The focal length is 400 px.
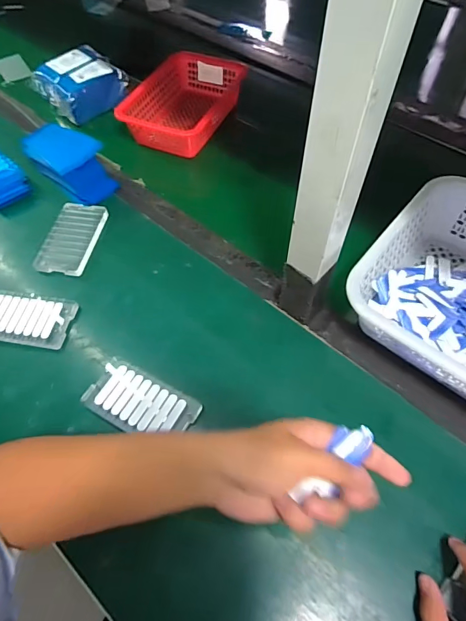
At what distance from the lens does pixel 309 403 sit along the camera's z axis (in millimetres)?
455

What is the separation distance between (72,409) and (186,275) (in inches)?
8.62

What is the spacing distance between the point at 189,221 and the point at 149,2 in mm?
768

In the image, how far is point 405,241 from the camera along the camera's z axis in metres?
0.525

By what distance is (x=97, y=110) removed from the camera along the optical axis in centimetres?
75.4

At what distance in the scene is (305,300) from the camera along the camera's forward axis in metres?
0.456

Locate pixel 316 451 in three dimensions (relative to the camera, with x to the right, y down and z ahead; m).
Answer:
(0.063, 0.106, 0.300)

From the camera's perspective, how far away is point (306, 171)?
331 millimetres

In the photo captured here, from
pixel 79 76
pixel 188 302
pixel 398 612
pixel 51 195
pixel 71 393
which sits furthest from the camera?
pixel 79 76

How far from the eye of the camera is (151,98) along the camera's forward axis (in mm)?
731

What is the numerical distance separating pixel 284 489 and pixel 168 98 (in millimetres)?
721

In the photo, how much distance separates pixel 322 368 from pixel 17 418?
351 millimetres

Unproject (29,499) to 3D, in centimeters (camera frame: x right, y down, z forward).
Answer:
(-16.0, 14.8, 31.4)

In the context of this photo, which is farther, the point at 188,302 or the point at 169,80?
the point at 169,80

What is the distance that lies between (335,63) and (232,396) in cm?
33.5

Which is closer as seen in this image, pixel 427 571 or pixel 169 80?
pixel 427 571

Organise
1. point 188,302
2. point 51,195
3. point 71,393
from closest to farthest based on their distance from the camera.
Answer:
1. point 71,393
2. point 188,302
3. point 51,195

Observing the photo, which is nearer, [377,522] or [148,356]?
[377,522]

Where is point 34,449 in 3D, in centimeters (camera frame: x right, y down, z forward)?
(-16.2, 11.4, 32.8)

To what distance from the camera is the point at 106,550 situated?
1.252 ft

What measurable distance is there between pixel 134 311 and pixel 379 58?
384 millimetres

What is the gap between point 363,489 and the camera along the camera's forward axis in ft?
0.989

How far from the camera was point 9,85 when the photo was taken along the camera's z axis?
812 millimetres
